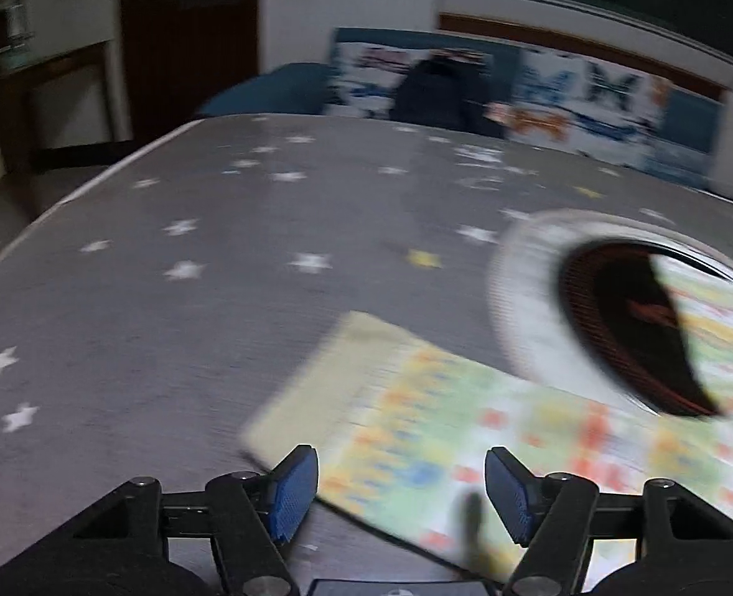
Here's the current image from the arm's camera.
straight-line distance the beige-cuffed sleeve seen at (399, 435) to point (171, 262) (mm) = 208
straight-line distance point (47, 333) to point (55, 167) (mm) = 2941
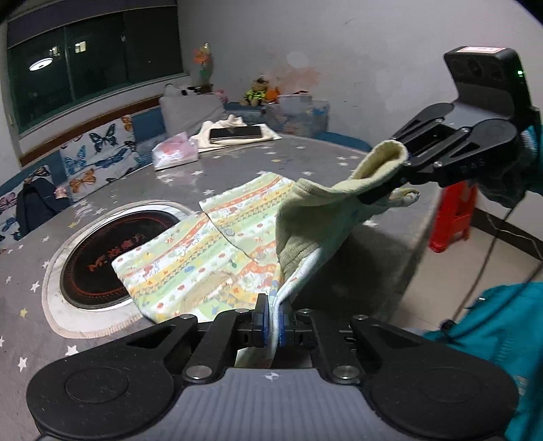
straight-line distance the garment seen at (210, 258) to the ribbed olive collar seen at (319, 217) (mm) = 173
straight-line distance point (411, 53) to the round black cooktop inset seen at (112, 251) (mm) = 1777
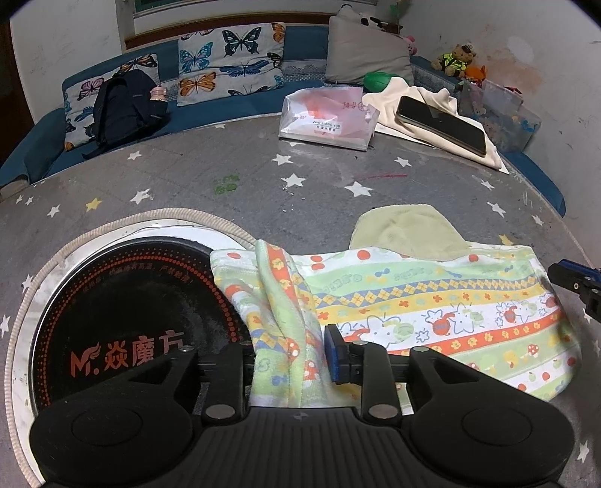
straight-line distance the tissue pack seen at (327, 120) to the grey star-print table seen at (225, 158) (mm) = 138
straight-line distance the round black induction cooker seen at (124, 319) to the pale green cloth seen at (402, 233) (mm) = 251
